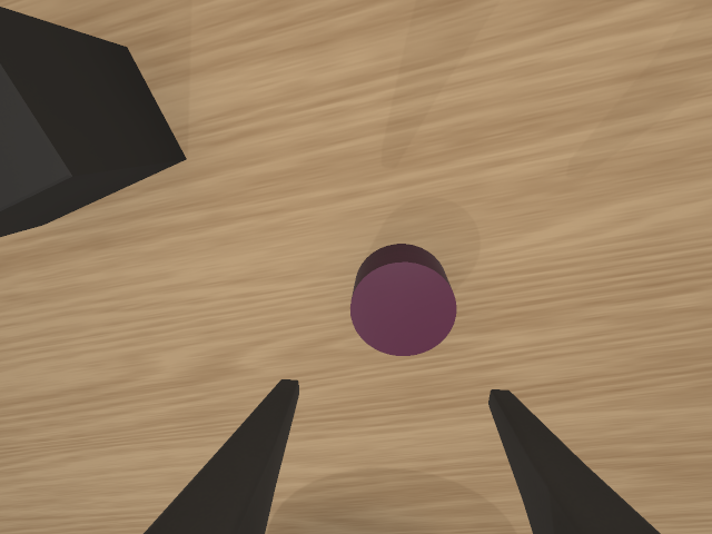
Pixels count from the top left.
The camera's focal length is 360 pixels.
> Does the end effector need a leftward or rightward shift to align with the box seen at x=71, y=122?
Left, as far as I can tell.
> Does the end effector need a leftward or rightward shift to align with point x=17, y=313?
Left, as far as I can tell.
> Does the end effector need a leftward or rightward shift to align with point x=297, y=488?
Left, as far as I can tell.
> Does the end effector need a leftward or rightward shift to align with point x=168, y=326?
Left, as far as I can tell.
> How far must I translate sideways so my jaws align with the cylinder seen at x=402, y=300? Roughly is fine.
Maybe 6 mm right.
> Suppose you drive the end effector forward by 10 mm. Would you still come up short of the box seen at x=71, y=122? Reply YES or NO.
YES
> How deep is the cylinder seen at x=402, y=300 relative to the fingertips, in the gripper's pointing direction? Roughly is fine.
Estimated 52 mm.
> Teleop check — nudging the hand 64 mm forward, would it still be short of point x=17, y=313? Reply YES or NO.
YES
